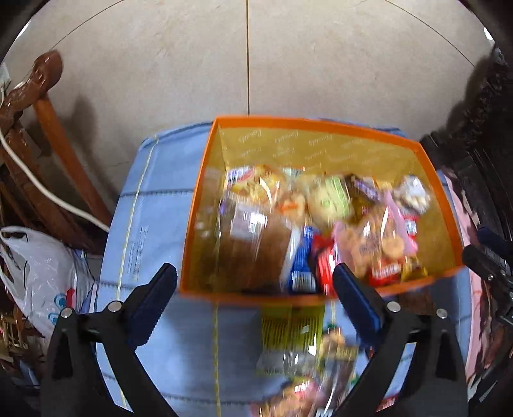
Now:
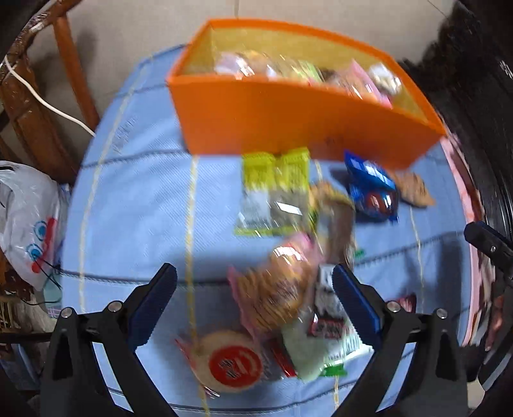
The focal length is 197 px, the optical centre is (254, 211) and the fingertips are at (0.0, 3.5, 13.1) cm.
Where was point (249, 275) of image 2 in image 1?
[265, 407]
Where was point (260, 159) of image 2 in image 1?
[280, 310]
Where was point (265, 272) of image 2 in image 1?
[277, 405]
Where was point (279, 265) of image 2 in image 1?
[288, 400]
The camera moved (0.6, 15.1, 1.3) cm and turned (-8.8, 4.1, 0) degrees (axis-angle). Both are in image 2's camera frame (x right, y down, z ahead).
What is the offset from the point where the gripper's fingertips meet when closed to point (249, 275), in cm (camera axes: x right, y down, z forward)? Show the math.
In image 1: (265, 407)
Lens distortion: too large to triangulate
Depth by eye ≈ 16.5 cm
Right of the camera ≈ -0.4 cm
Down from the camera ≈ 5.6 cm
From the fingertips = (right, down, depth) - fingertips = (-0.4, 5.6, 16.5) - (0.0, 3.5, 13.1) = (-0.4, 2.1, 3.4) cm
Between the fingers? no
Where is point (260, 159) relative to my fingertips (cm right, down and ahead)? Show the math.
In image 1: (280, 310)
Lens distortion: too large to triangulate
Depth by eye ≈ 22.5 cm
Right of the camera ≈ 0.8 cm
Down from the camera ≈ -6.1 cm
From the fingertips = (right, down, depth) - fingertips = (0.8, -6.1, 22.5) - (0.0, 3.5, 13.1) = (0.8, -9.6, 9.4) cm
Between the fingers? no
